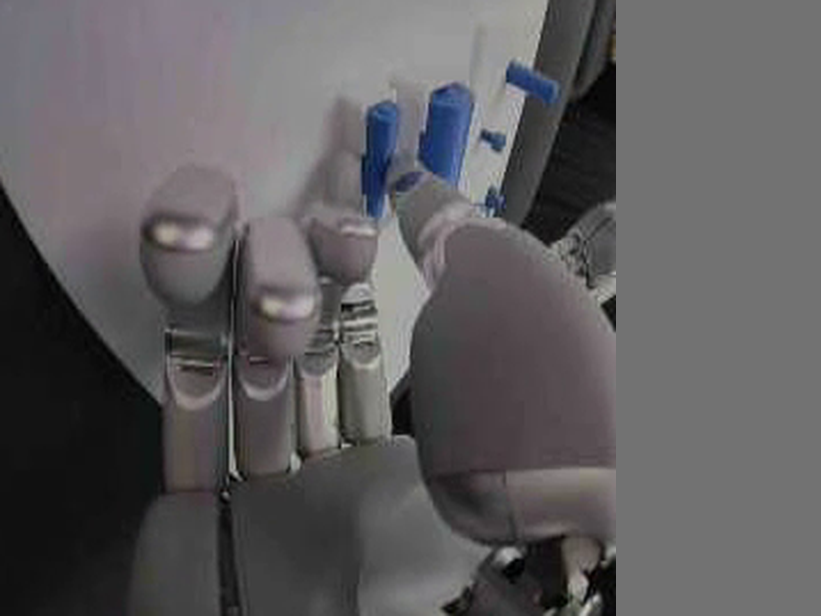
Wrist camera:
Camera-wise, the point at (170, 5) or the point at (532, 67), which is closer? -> the point at (170, 5)
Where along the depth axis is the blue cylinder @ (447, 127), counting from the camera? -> 4.8 in
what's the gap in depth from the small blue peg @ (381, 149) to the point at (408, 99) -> 0.8 in
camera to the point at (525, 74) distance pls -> 6.4 in
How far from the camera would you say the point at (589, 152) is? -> 49.6 in
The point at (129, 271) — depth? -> 4.0 in
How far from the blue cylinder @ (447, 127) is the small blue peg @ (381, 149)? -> 1.4 in
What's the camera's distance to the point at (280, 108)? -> 4.2 in
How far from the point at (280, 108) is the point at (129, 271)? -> 2.8 in
